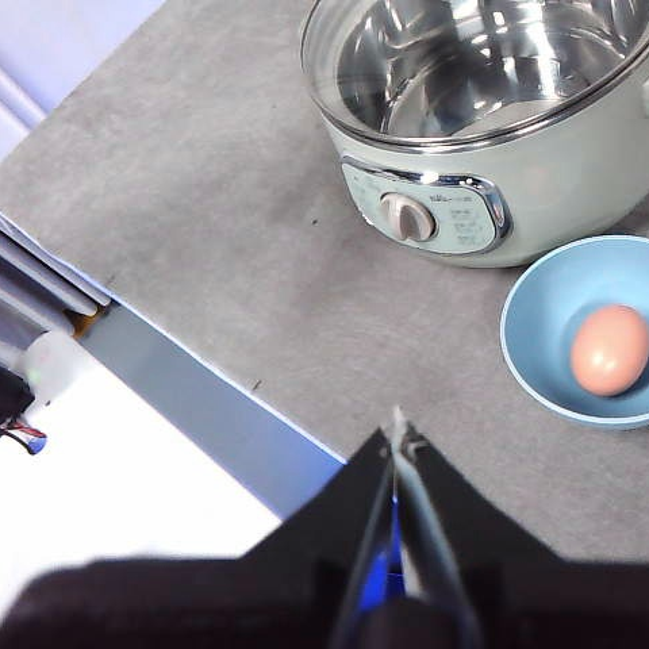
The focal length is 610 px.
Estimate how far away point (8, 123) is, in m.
1.312
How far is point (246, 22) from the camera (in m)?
0.727
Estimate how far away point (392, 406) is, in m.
0.421
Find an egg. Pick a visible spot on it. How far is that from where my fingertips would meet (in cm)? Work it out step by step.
Where the fingertips would meet: pixel (396, 440), depth ≈ 13.4 cm
Egg: pixel (610, 350), depth ≈ 35.0 cm
Ahead = object depth - fingertip depth = 35.0 - 13.4 = 21.6 cm
Right of the fingertips ≈ 12.2 cm
Down from the fingertips ≈ -1.0 cm
Total distance = sqrt(ahead^2 + right^2 + down^2) = sqrt(21.6^2 + 12.2^2 + (-1.0)^2) = 24.8 cm
